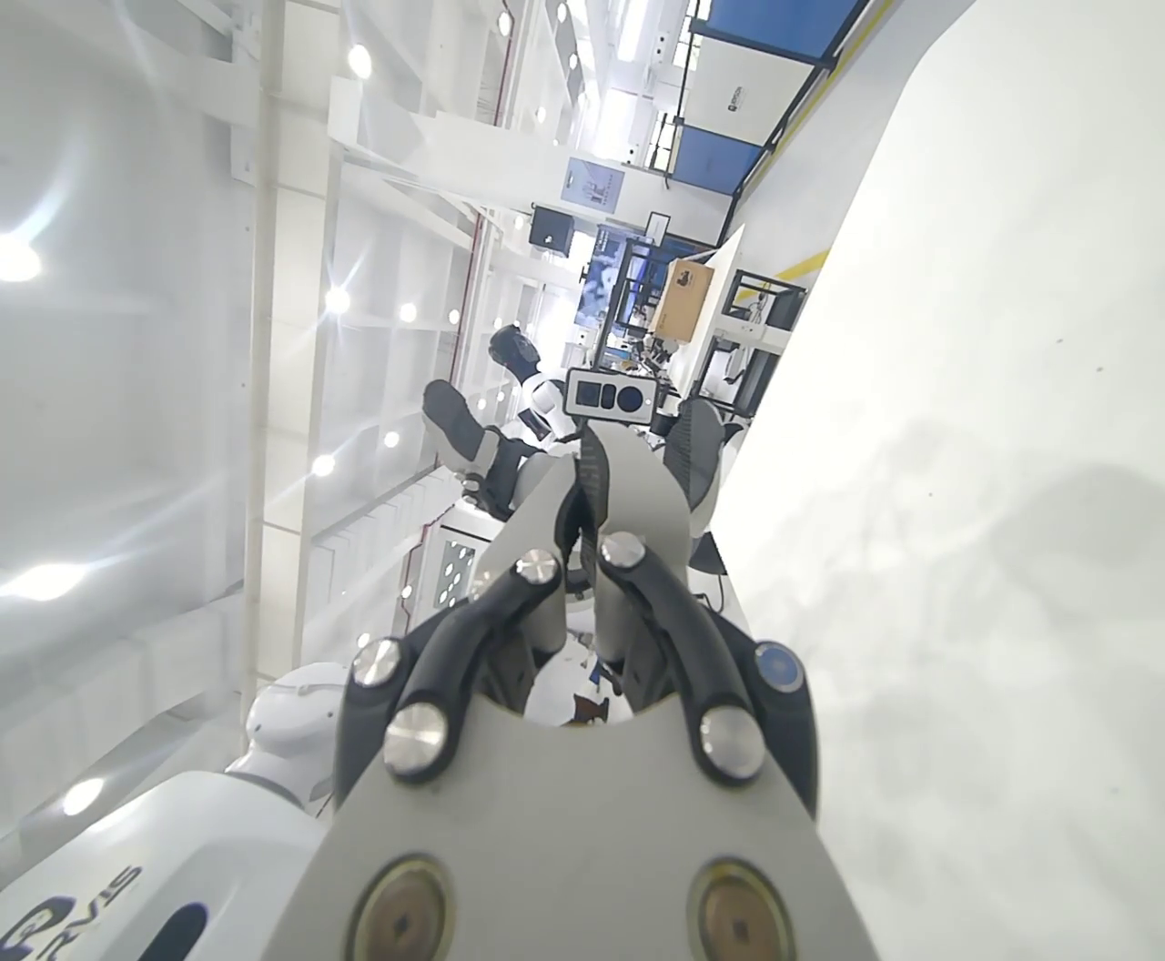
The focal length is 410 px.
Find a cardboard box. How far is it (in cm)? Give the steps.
Pixel: (689, 281)
Edges: (669, 338), (693, 261)
Size in pixels = sqrt((693 - 669)^2 + (338 - 261)^2) = 81 px
True size: about 33.0 cm
Distance from the camera = focal length * true size / size in pixels = 410 * 33.0 / 81 = 167.0 cm
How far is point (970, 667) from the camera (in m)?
0.188
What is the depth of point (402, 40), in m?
3.140
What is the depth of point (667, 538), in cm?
9.8
